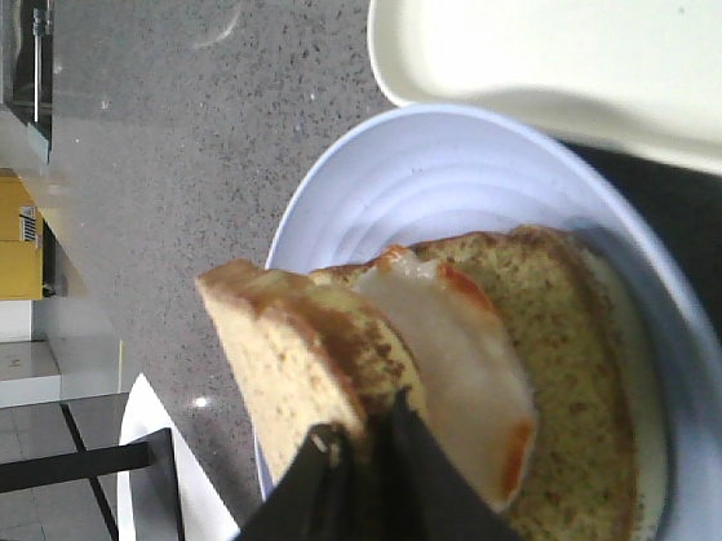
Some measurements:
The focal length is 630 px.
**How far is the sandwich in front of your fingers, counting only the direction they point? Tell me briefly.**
6.2 cm forward.

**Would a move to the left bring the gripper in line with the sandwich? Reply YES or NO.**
NO

